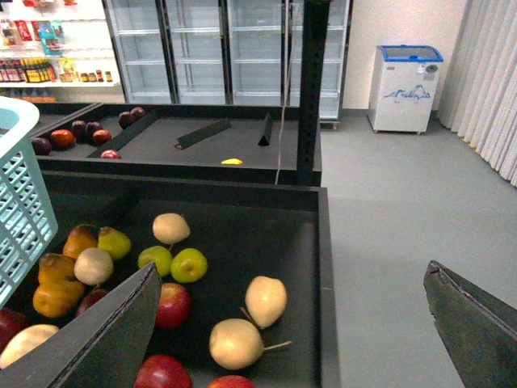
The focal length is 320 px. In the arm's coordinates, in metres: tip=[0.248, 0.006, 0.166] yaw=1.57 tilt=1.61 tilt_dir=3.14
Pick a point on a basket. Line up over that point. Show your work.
Basket: pixel (27, 225)
Going straight down, the gripper lands: below the picture
Gap right in the picture ≈ -0.318 m
Gap up in the picture ≈ 0.275 m
Picture right, in the arm's axes = (cos(yaw), sin(yaw)) = (cos(1.57), sin(1.57)) = (0.001, 1.000)
Picture up, in the arm's axes = (-sin(yaw), cos(yaw)) = (-1.000, 0.001)
Move = gap right · picture right + gap up · picture up = -0.318 · (0.001, 1.000) + 0.275 · (-1.000, 0.001) = (-0.275, -0.318) m
Goal = tip + move = (0.248, 0.006) + (-0.275, -0.318) = (-0.027, -0.312) m
Distance to move = √((-0.275)² + (-0.318)²) = 0.420 m
Lined up before moving (within 0.02 m)? 0.420 ≥ 0.02, so no
